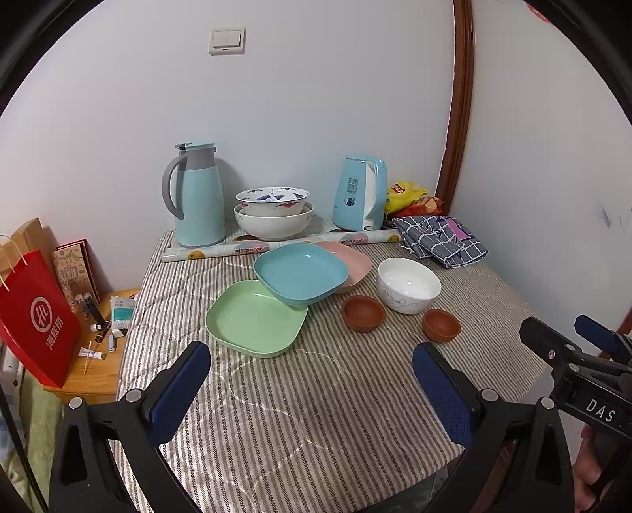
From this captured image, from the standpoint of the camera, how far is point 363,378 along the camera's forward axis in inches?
11.78

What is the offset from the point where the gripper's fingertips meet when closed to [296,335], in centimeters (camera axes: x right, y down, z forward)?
(-2.1, 4.7, 18.9)

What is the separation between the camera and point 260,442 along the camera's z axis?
0.716 ft

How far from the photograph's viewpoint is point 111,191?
0.464m

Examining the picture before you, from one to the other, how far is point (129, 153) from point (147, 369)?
0.534m

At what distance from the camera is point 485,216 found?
67.0 centimetres

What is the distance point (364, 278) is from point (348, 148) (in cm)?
41.2

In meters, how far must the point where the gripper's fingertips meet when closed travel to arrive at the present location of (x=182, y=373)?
0.072

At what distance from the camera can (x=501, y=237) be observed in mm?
617

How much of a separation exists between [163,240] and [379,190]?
0.552 metres

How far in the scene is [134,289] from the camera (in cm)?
62.2

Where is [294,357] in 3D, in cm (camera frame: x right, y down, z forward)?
(-2.4, 11.5, 32.0)

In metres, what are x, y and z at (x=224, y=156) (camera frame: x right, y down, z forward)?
(-0.227, -0.305, 0.545)

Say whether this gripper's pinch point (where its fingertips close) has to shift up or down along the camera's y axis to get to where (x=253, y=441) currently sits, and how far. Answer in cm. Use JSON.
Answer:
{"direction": "down", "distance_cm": 15.2}

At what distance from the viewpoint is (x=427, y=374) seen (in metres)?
0.092

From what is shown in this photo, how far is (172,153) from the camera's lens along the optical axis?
0.487 metres

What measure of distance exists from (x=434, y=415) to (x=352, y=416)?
11.3 centimetres

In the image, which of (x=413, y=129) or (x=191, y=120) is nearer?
(x=191, y=120)

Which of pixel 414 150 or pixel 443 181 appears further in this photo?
pixel 443 181

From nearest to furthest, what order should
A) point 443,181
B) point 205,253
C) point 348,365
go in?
point 348,365 → point 205,253 → point 443,181

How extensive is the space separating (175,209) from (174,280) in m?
0.153

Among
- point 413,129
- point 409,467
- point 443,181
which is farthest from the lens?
point 443,181

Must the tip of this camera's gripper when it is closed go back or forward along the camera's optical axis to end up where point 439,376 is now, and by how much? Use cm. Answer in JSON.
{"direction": "back", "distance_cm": 4.9}

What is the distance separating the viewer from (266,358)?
315 mm

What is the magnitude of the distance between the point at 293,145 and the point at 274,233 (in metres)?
0.272

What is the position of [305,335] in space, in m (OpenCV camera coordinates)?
(-0.009, 0.092, 0.355)

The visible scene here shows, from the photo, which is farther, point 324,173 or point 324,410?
point 324,173
